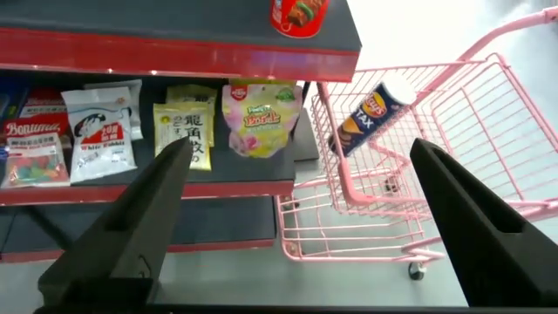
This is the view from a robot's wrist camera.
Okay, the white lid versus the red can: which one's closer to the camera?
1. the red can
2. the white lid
1
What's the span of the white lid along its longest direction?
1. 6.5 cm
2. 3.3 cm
1
